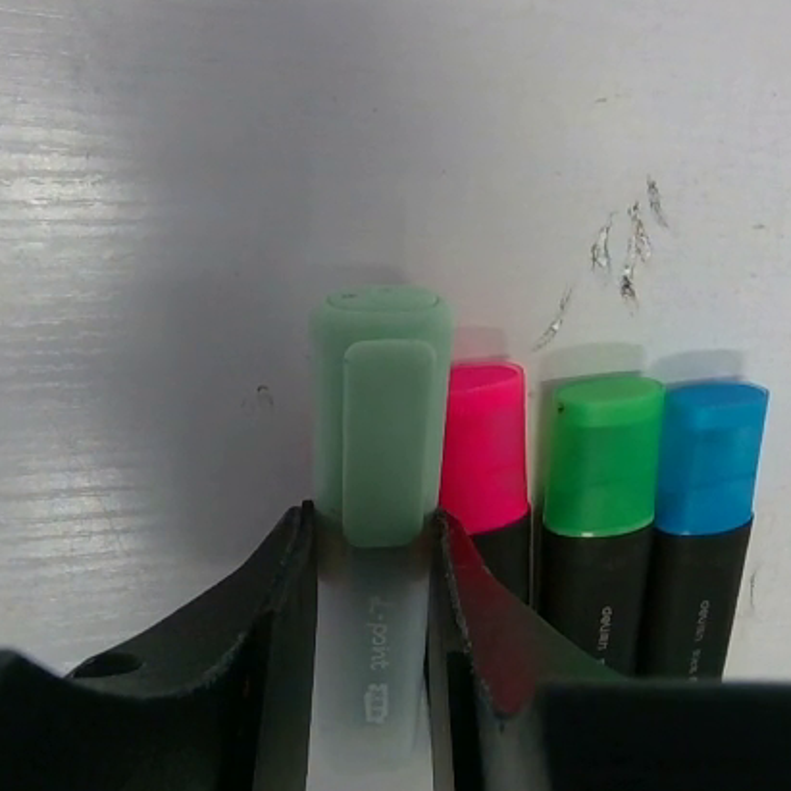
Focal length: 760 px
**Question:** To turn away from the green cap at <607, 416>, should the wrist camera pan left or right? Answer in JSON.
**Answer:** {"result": "left"}

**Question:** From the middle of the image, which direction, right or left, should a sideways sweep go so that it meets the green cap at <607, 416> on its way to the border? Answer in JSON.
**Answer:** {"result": "right"}

